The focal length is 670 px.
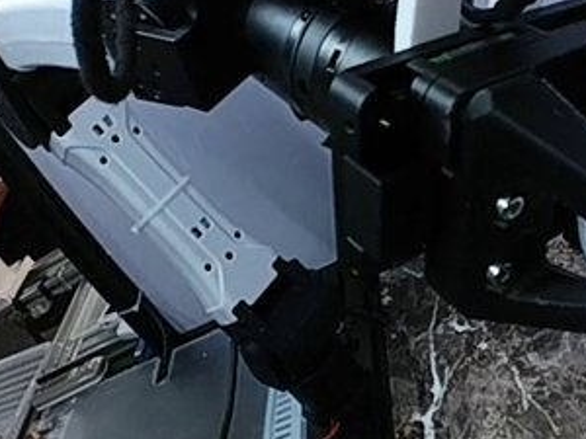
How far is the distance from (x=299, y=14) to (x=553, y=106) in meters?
0.104

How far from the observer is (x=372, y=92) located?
14.6cm

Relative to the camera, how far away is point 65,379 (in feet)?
2.931

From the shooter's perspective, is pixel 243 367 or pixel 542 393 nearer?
pixel 542 393

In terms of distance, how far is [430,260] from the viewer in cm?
17.8

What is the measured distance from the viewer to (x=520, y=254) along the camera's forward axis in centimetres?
15.9

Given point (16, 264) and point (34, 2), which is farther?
point (16, 264)

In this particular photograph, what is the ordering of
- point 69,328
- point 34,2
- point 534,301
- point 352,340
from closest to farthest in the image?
point 534,301 → point 34,2 → point 352,340 → point 69,328

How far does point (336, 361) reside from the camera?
54.7 cm

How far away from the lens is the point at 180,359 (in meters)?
0.800

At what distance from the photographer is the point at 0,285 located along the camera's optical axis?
1.276 metres

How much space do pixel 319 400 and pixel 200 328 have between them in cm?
30.2

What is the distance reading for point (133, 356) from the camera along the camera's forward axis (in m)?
0.862

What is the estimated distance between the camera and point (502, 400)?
484 mm

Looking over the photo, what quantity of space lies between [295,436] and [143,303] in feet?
0.978

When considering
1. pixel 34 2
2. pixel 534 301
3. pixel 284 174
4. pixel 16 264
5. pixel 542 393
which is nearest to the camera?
pixel 534 301

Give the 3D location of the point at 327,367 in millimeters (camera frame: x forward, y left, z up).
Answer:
(540, -26, -121)

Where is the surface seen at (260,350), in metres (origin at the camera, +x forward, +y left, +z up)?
(0.500, 0.025, -0.098)

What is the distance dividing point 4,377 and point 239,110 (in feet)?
2.540

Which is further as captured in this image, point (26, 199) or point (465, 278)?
point (26, 199)

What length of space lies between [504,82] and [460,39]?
0.024 meters

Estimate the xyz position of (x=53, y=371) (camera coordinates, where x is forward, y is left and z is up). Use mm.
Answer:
(966, 367, -232)

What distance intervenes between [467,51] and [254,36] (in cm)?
10.2
